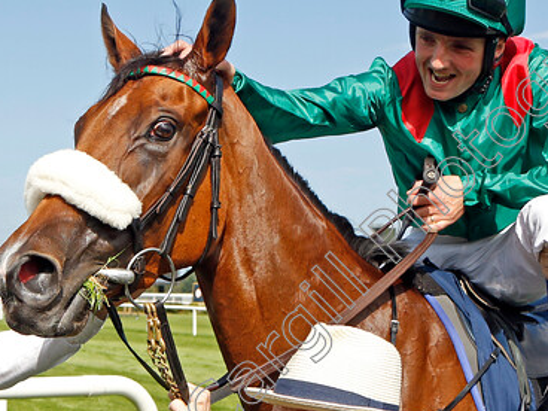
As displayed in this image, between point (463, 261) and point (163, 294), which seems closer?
point (163, 294)

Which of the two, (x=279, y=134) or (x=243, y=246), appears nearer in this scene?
(x=243, y=246)

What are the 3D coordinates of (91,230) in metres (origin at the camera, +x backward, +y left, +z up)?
(-2.22, 0.46, -0.06)

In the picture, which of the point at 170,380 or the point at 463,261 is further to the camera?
the point at 463,261

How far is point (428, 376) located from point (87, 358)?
48.2ft

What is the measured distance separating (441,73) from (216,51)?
0.70m

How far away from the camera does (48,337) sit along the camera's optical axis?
2.11 m

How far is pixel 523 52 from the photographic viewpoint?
290cm

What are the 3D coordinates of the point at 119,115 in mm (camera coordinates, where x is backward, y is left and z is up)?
(-2388, 412, 240)

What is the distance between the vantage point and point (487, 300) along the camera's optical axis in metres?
2.90

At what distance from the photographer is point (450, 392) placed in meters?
2.51

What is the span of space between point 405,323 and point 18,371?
1.10 metres

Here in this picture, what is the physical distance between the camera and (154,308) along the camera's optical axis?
2345 mm

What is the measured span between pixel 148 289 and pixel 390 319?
0.69 metres

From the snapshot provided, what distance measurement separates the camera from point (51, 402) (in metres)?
12.0

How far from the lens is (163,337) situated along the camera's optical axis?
239 centimetres

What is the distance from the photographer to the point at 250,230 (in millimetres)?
2494

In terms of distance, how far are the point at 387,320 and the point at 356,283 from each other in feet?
0.50

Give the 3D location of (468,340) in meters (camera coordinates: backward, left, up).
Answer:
(-2.59, -0.55, -0.39)

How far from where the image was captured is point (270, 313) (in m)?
2.47

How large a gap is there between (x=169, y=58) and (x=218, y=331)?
2.56ft
